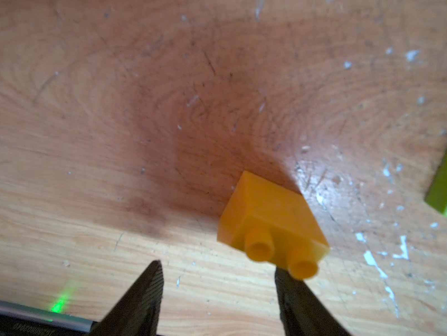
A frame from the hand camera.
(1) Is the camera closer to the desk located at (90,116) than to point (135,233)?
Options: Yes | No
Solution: Yes
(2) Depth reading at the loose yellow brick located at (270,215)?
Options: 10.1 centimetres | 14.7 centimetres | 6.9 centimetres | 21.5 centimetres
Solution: 6.9 centimetres
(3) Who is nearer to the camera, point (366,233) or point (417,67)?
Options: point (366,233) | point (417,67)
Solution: point (417,67)
